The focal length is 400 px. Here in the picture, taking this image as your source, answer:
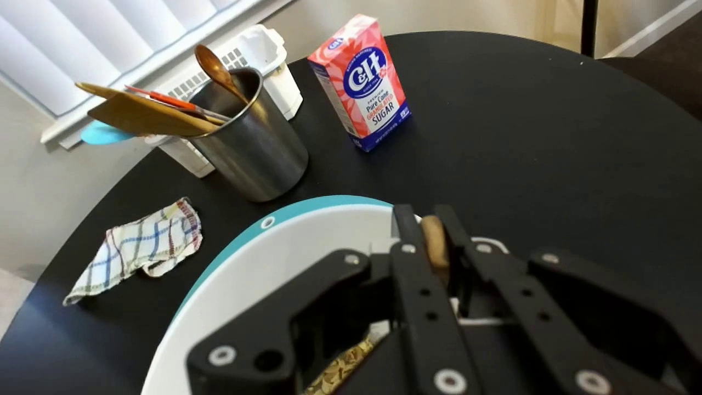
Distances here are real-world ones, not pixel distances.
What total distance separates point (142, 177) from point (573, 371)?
909 millimetres

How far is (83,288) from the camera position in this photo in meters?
0.663

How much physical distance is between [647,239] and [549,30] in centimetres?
109.3

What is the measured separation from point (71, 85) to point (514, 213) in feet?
2.860

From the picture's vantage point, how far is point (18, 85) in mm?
780

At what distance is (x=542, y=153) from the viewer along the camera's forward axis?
50.4cm

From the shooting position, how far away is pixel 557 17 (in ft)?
4.214

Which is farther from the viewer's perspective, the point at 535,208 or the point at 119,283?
the point at 119,283

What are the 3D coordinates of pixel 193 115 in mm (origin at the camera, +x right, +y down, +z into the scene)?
(-207, -107, 521)

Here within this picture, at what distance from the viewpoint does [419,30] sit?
1.053m

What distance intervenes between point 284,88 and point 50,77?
484 millimetres

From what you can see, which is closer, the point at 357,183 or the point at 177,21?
the point at 357,183

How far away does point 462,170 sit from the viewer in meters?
0.537

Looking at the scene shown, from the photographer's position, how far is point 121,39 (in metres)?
0.809

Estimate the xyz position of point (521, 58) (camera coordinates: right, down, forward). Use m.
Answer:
(0.262, -0.218, 0.626)

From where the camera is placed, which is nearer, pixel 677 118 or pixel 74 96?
pixel 677 118

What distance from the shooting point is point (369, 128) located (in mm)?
595

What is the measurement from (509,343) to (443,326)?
16 millimetres

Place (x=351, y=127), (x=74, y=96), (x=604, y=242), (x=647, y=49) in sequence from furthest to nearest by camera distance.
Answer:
(x=647, y=49) > (x=74, y=96) > (x=351, y=127) > (x=604, y=242)

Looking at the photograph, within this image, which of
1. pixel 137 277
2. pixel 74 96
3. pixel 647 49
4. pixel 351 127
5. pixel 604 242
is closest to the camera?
pixel 604 242

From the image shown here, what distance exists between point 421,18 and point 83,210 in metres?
0.954

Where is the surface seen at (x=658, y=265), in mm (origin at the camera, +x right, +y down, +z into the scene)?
(287, 64, 379)

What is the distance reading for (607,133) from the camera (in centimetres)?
48.6
